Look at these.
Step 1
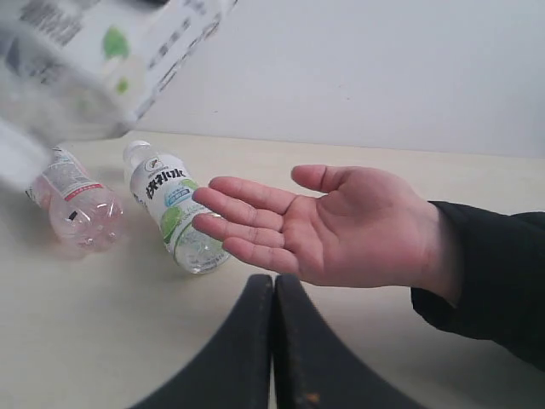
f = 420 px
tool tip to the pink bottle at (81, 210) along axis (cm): 26
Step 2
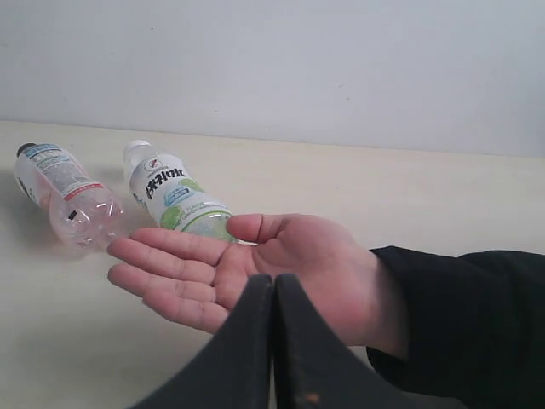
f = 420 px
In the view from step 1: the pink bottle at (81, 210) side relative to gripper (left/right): left
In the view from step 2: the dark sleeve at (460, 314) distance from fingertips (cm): 15
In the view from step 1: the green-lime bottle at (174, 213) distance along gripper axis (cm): 26
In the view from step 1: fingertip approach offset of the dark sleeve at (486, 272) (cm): 10
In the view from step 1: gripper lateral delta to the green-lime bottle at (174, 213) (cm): 9 left
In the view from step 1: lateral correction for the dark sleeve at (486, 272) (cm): 12 right
